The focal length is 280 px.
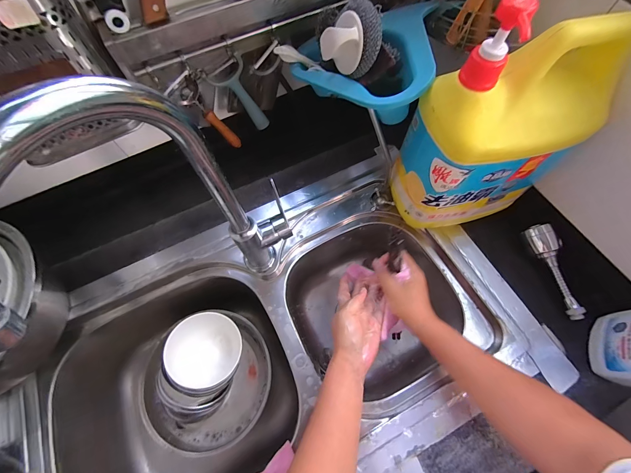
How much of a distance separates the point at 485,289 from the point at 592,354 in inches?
6.49

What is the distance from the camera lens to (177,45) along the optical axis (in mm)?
589

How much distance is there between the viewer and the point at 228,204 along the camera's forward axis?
33.3 cm

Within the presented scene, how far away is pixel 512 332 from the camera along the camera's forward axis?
0.445 metres

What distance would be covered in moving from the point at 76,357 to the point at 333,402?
1.497 feet

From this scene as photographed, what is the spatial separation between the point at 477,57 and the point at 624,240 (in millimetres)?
360

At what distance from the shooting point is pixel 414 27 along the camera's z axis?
385 millimetres

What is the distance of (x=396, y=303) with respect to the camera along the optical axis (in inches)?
16.66

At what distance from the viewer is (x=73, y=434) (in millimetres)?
447

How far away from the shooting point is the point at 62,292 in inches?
17.91

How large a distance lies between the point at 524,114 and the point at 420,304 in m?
0.264

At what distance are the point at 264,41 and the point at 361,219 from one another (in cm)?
33.5

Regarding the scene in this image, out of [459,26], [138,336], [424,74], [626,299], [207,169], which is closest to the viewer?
[207,169]

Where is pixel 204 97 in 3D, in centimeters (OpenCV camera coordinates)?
(-18.7, -23.4, 48.0)

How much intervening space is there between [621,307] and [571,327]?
0.076 m

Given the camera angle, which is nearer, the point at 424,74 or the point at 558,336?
the point at 424,74

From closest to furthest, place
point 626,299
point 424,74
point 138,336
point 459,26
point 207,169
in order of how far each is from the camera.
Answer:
point 207,169
point 424,74
point 459,26
point 626,299
point 138,336

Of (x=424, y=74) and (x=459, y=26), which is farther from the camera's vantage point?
(x=459, y=26)

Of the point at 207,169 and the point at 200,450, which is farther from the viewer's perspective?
the point at 200,450

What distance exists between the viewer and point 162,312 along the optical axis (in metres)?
0.674

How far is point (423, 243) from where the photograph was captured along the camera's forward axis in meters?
0.526

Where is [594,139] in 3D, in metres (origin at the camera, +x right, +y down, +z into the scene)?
(0.386, -0.135, 0.395)

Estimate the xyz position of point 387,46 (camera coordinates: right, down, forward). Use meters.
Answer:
(0.098, -0.260, 0.389)
